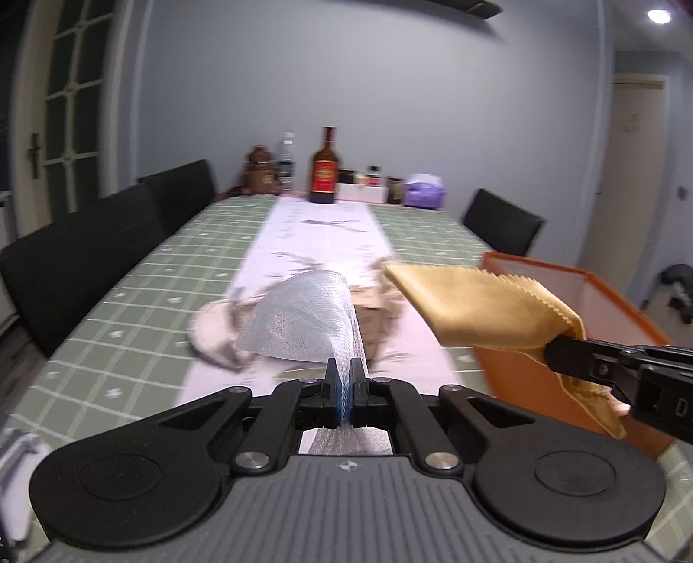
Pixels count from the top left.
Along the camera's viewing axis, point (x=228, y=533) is 3.8 centimeters out.
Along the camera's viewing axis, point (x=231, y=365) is 31.7 centimeters out.
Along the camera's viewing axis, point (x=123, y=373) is 27.7 centimeters out.
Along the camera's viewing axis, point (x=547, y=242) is 136.0 centimeters out.
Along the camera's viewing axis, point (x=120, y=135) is 96.0 centimeters out.
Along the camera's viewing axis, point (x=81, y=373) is 25.7 centimeters out.
